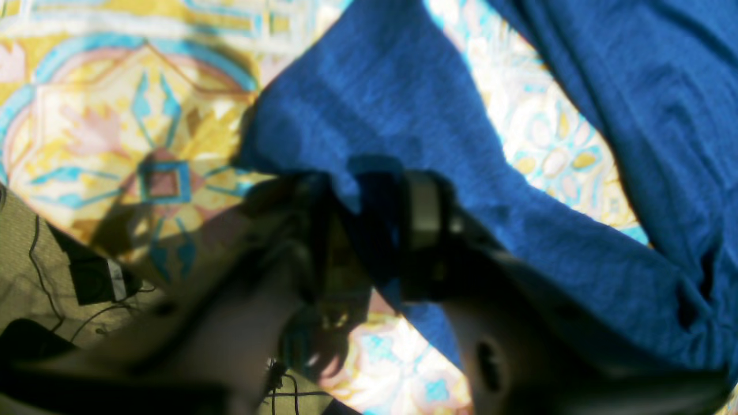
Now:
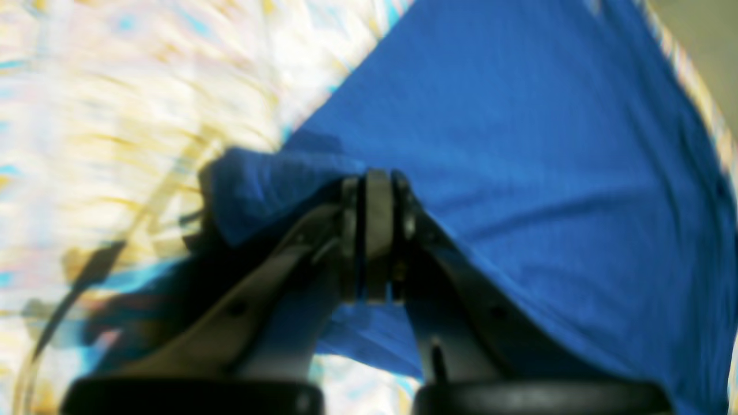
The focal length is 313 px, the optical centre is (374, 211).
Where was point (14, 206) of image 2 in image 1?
out of view
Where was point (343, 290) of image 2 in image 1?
on the gripper
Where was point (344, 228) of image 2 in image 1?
on the gripper
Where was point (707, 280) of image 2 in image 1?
out of view
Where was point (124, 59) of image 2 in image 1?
out of view
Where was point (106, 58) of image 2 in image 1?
out of view
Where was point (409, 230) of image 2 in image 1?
on the gripper
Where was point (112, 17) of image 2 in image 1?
out of view
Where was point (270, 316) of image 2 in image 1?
on the gripper
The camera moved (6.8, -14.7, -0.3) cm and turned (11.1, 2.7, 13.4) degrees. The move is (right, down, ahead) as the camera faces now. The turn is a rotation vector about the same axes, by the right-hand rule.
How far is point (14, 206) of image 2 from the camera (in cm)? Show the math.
Match in image 1: out of view, so can't triangulate
Depth by eye ≈ 12.4 cm
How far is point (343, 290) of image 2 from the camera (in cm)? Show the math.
Match in image 1: it moves with the camera, so can't triangulate
Depth by eye ≈ 9.7 cm
